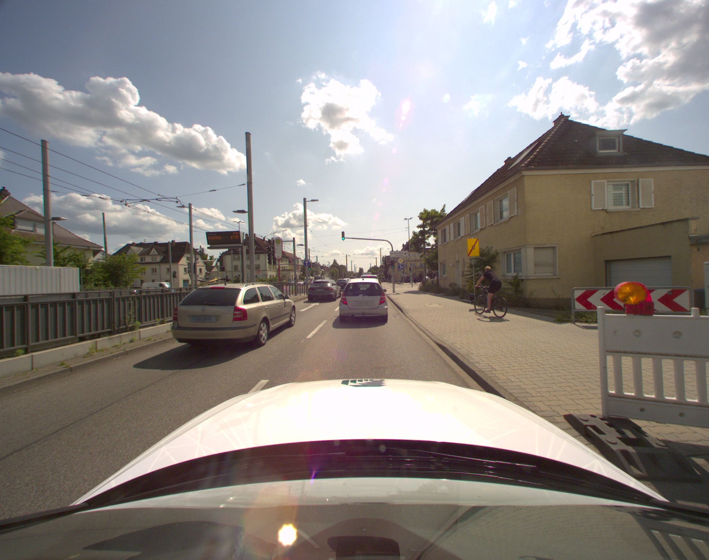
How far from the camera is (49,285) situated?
15.4 ft

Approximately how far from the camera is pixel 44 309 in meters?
4.59

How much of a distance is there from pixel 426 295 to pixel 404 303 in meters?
5.61

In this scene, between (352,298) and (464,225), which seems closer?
(352,298)

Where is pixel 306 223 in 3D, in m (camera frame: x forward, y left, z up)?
(24.44, 4.88, 5.00)

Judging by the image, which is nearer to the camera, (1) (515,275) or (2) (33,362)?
(2) (33,362)

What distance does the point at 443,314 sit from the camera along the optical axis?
10.6m

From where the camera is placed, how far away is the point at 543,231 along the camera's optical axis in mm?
12056

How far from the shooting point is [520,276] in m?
12.4

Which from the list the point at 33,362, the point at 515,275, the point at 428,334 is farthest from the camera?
the point at 515,275

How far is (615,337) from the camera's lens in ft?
8.15

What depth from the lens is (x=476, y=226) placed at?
58.0 ft

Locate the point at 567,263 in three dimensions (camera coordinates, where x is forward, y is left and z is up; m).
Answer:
(12.07, -9.45, 0.67)

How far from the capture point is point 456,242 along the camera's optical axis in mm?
20448

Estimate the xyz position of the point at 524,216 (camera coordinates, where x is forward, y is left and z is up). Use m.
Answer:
(12.16, -7.55, 2.79)

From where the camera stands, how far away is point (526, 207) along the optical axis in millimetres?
12078

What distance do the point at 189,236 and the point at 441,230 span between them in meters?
23.2

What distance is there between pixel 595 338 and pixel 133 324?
8.49 m

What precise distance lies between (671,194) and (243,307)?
18413mm

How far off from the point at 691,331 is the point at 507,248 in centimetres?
1233

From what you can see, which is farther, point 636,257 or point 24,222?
point 24,222

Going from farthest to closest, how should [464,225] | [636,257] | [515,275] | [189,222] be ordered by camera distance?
[189,222], [464,225], [515,275], [636,257]

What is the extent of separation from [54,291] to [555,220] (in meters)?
16.4
